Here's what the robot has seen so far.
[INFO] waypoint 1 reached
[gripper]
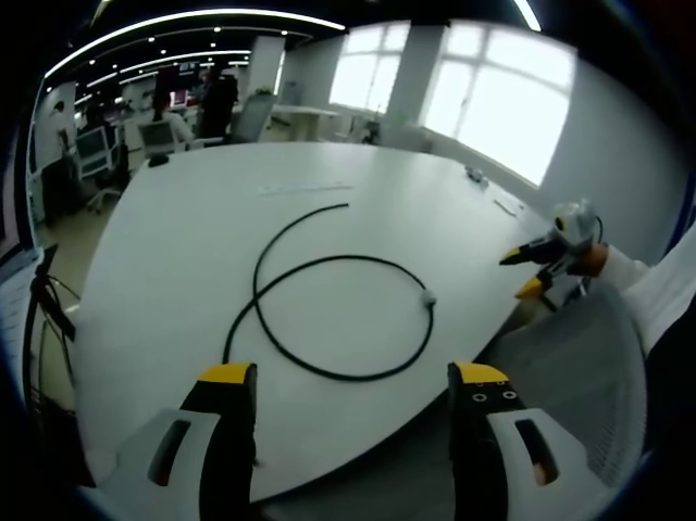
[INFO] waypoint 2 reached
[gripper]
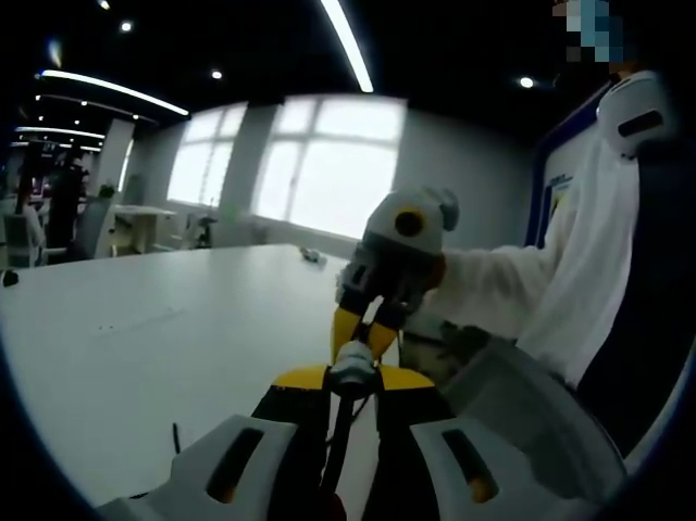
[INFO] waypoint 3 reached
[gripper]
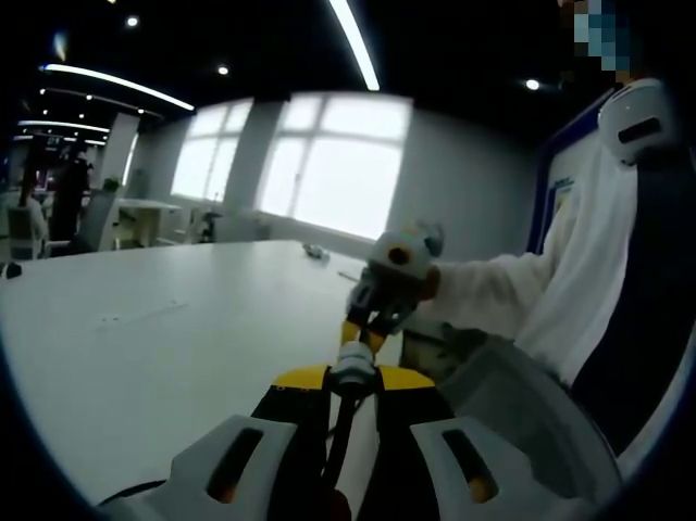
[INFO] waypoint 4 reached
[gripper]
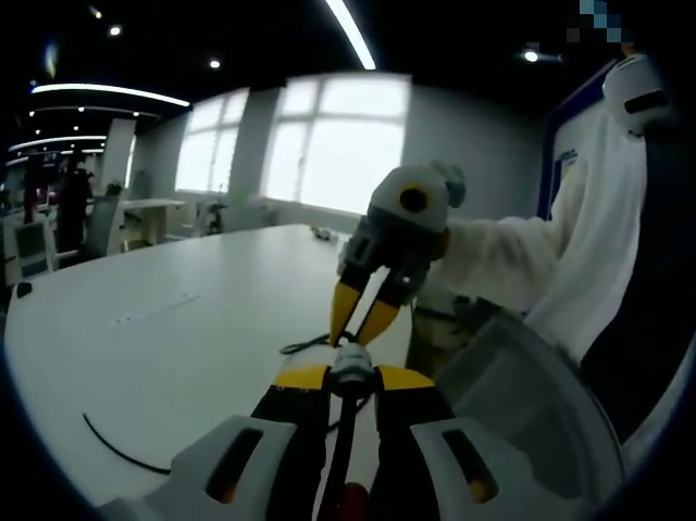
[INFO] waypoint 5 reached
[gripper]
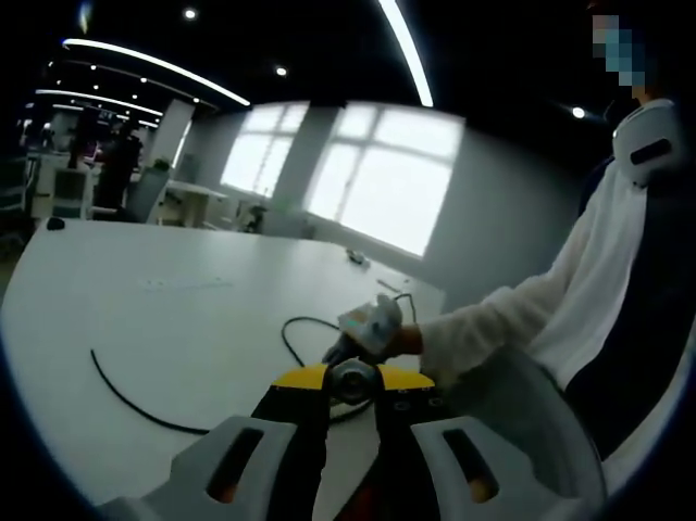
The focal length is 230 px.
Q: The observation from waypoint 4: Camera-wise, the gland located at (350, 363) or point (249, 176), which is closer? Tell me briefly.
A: The gland located at (350, 363) is closer.
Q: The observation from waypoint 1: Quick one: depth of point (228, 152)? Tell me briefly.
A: It's roughly 0.780 meters from the lens.
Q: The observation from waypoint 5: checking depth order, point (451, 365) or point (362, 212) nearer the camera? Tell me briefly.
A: Point (451, 365) is closer.
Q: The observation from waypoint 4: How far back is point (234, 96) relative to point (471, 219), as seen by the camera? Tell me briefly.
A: Depth difference is 0.408 meters.
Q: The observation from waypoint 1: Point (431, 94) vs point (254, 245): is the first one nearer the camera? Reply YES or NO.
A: NO
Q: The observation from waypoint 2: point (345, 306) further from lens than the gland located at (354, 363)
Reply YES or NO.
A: YES
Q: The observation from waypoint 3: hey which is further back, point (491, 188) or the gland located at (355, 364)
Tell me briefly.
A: Point (491, 188).
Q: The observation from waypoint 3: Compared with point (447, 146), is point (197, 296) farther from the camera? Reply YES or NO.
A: NO
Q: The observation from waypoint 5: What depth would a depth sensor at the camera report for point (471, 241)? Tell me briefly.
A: The camera is 2.138 meters from point (471, 241).
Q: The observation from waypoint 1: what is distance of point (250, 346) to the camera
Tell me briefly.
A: Depth: 0.251 meters.
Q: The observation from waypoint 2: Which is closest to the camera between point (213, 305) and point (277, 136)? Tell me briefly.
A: Point (213, 305) is in front.
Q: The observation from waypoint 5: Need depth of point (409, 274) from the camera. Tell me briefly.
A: That's 2.436 meters.
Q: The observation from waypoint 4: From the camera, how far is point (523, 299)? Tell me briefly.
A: About 0.277 meters.
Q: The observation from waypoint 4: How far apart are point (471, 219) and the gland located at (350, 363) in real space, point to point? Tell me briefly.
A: roughly 2.397 meters
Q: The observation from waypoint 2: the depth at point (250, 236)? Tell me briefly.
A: That's 1.687 meters.
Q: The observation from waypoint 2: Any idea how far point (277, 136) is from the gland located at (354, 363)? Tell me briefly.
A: 3.133 meters or so.
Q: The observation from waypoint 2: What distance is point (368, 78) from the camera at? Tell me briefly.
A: About 1.742 meters from the camera.
